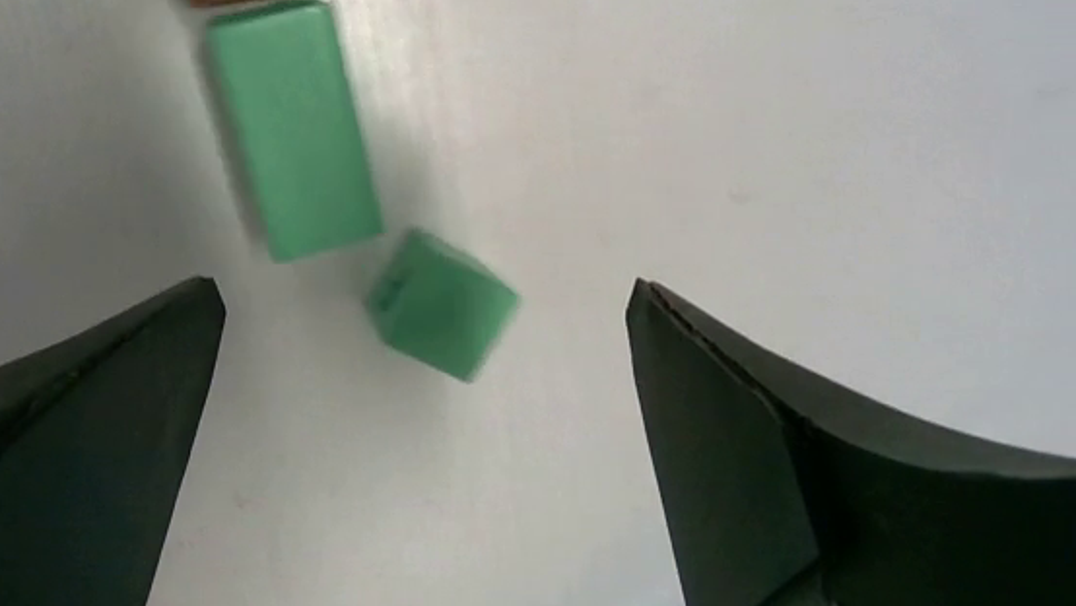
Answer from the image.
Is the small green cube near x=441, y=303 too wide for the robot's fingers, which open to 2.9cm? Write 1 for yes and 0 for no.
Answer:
1
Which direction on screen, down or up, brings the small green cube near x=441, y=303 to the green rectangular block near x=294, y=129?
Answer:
up
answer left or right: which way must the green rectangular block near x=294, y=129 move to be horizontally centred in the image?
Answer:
right
